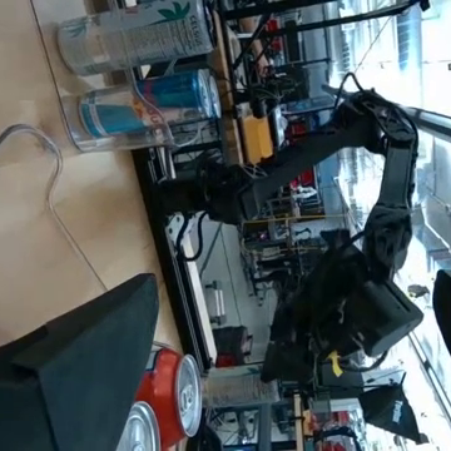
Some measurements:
<question>Estimate the vertical offset, in the tool frame, from the end-effector axis to the can at (158, 31). Round it.</question>
<answer>Up: 9 cm</answer>
<question>Estimate the distance between the camera and the can at (158, 31). Round it.</question>
<answer>36 cm</answer>
<question>does the gripper need to shift left to line up with the can at (158, 31)
Answer yes or no.</question>
<answer>Yes</answer>
